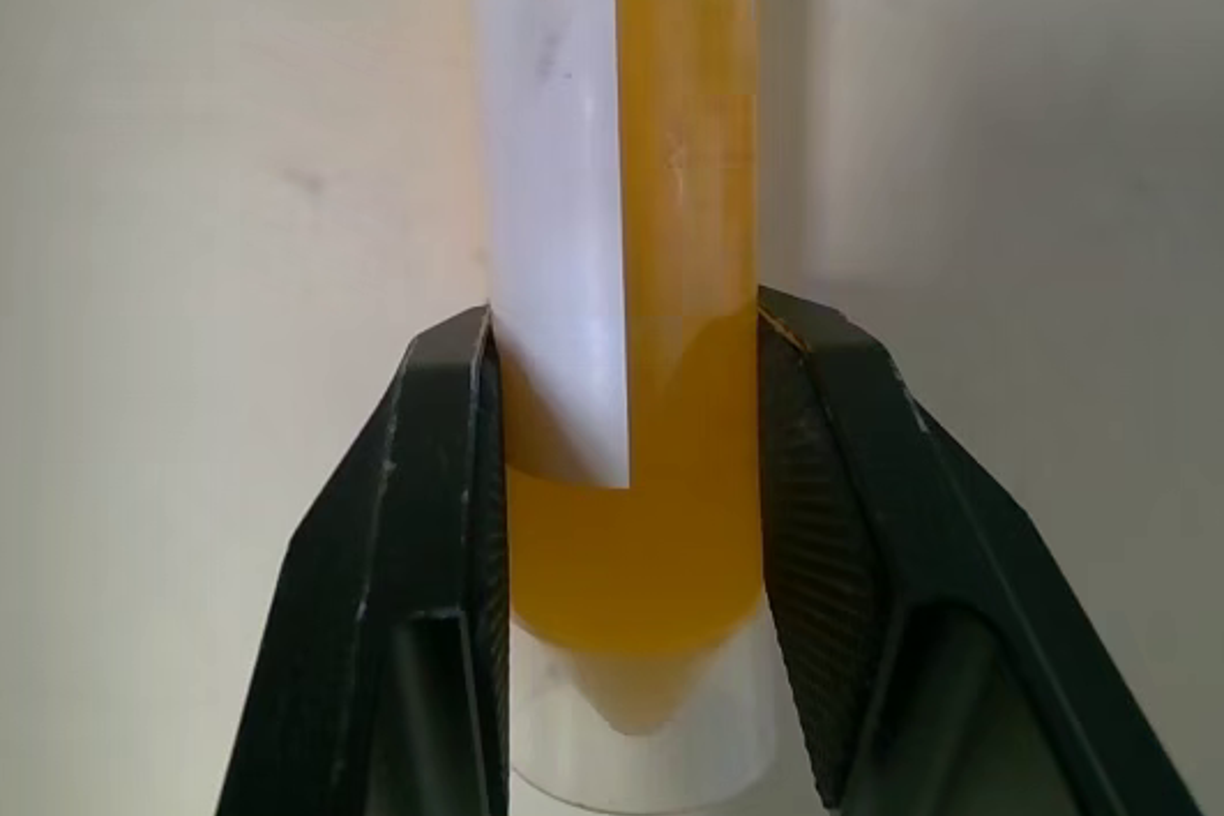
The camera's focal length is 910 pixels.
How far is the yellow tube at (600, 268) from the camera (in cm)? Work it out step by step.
Physical size ~ 2.3 cm
Opposite edges: (489, 271), (752, 264)
Size in pixels = sqrt((752 - 489)**2 + (271 - 264)**2) = 263 px
Depth = focal length * physical size / size in pixels = 910 * 2.3 / 263 = 8.0 cm
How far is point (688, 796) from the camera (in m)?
0.091
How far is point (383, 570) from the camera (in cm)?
6.1
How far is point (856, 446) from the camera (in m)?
0.065
